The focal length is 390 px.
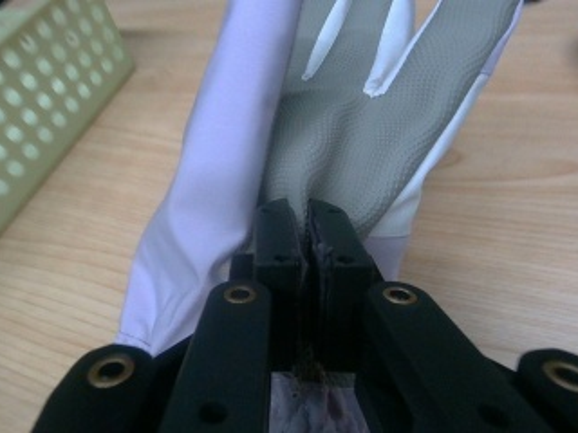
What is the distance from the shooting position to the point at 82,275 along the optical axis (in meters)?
0.20

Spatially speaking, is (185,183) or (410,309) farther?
(185,183)

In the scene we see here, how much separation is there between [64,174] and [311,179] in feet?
0.67

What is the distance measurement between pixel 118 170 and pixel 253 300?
0.687 feet

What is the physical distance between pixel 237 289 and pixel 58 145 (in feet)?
0.80

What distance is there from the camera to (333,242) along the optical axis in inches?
3.33

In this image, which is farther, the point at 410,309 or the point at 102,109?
the point at 102,109

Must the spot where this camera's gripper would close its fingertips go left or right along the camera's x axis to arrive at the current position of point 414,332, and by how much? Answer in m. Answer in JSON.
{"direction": "right", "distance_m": 0.020}

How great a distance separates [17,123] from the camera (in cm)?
22.4

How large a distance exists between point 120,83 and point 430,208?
0.25 m

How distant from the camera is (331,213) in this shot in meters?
0.10

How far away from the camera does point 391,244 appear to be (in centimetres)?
13.3

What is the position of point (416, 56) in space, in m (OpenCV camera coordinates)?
(0.040, -0.050, 0.126)

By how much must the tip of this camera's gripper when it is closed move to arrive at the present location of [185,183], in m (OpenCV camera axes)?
(-0.031, -0.019, 0.003)

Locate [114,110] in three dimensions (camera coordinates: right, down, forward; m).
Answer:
(-0.131, -0.079, 0.284)

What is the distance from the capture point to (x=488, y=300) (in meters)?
0.16

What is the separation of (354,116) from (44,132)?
21.3 cm

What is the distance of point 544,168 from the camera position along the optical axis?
196 millimetres

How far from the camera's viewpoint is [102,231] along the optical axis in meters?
0.22

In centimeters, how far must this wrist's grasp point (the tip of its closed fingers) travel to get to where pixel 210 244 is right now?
2.3

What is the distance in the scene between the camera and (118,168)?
0.25m

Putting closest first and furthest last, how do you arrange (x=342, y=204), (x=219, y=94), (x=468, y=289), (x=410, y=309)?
(x=410, y=309) < (x=219, y=94) < (x=342, y=204) < (x=468, y=289)

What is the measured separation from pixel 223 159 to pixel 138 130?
0.602ft

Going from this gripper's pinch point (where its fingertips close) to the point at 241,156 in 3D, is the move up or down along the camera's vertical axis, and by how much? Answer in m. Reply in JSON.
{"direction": "up", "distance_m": 0.025}

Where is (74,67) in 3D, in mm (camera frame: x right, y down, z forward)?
(-146, -102, 255)

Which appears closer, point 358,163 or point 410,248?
point 358,163

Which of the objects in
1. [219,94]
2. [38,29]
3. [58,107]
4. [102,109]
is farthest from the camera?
[102,109]
